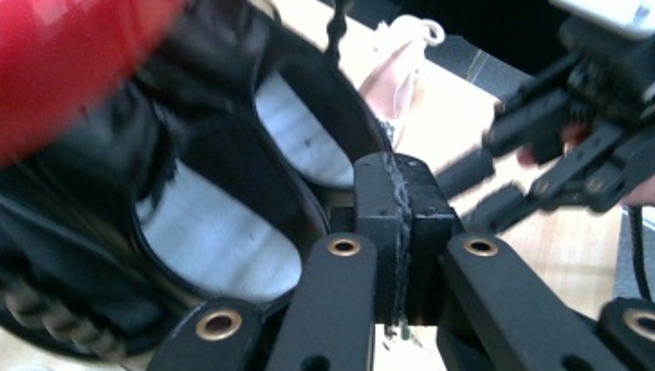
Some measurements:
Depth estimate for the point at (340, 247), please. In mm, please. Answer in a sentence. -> It's roughly 76 mm from the lens.
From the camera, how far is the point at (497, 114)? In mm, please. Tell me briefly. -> 235 mm.
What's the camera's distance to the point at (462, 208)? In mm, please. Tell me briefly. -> 446 mm from the camera.
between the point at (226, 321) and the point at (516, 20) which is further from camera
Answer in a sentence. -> The point at (516, 20) is farther.
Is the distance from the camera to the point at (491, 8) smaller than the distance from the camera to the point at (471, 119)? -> No.
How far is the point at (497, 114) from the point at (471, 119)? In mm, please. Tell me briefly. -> Roughly 307 mm in a straight line.
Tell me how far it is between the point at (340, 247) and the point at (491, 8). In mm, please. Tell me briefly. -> Around 1343 mm, point to point.
